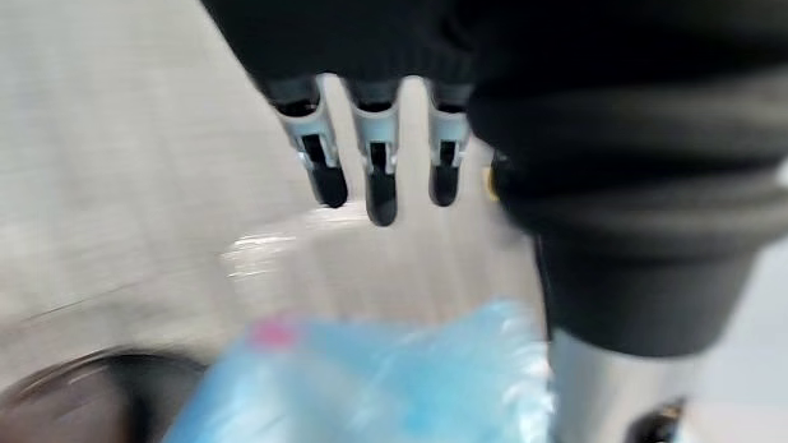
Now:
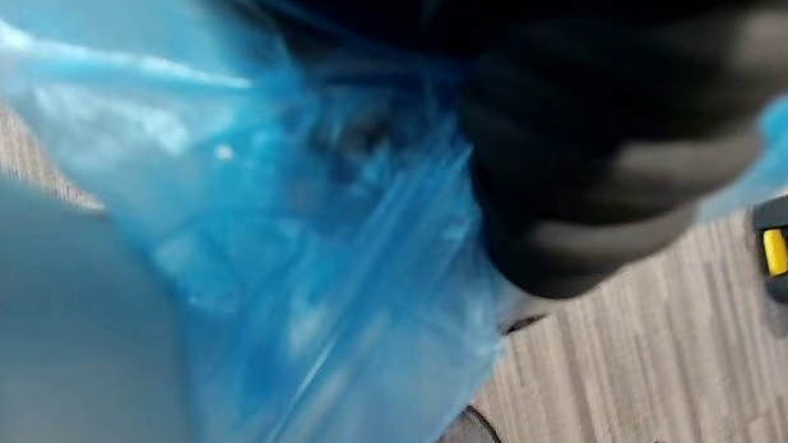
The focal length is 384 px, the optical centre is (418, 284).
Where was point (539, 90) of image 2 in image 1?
on the gripper
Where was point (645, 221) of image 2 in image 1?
on the gripper
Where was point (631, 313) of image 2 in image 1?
[443, 243]
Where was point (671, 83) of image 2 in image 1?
on the gripper
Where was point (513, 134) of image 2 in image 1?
on the gripper
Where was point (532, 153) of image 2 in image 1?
on the gripper
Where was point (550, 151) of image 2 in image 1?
on the gripper
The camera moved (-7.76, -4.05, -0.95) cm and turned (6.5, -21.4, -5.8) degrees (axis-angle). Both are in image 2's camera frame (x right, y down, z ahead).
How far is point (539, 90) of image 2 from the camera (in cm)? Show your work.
In image 1: it moves with the camera, so can't triangulate
Estimated depth ~ 6.0 cm
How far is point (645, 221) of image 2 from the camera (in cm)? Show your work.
In image 1: it moves with the camera, so can't triangulate
Estimated depth ~ 6.8 cm
